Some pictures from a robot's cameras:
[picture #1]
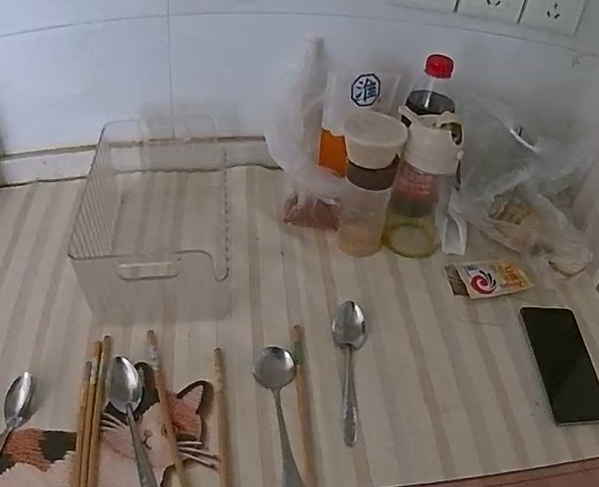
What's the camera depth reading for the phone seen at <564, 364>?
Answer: 0.548 metres
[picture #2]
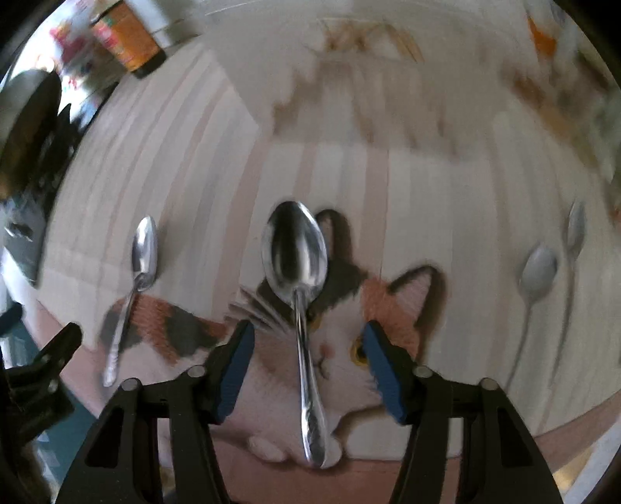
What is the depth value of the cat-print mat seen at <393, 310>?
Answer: 0.120 metres
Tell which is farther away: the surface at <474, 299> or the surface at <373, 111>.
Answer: the surface at <373, 111>
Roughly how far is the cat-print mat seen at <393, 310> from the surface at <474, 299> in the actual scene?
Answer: 0.051 metres
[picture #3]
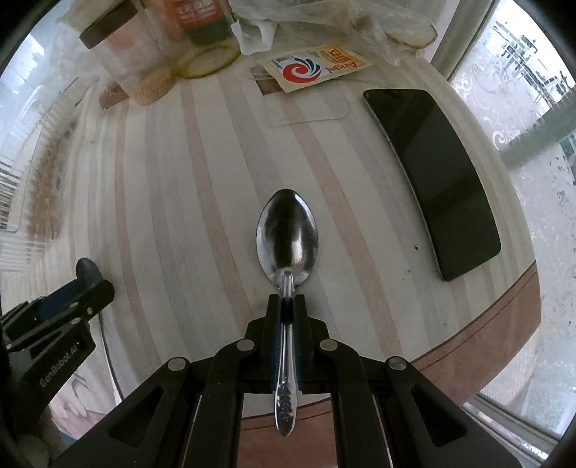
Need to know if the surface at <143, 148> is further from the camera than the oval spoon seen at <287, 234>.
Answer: yes
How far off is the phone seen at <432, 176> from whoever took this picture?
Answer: 0.127 metres
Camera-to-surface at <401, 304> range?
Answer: 0.124 metres
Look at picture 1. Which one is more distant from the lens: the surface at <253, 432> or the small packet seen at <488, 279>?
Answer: the small packet seen at <488, 279>
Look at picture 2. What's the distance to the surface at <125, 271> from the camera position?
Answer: 0.150 metres
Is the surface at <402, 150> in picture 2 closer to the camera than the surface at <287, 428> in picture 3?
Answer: no
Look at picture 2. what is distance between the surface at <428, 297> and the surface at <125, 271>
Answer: 0.215 metres
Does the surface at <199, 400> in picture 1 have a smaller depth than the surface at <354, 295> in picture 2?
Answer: no
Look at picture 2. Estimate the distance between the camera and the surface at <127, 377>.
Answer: 0.135 metres
